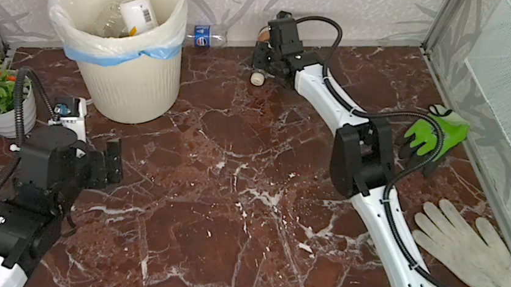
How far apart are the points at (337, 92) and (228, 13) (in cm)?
47.7
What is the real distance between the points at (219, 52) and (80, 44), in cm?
47.9
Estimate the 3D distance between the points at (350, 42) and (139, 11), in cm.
66.5
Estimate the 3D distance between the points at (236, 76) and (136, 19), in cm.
34.2
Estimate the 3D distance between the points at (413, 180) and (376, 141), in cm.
27.7
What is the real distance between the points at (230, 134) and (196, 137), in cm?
8.0
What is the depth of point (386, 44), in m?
1.285
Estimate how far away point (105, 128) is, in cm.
107.3
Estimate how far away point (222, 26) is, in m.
1.244
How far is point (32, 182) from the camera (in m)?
0.547
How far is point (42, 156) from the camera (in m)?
0.533
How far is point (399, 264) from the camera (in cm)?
70.3
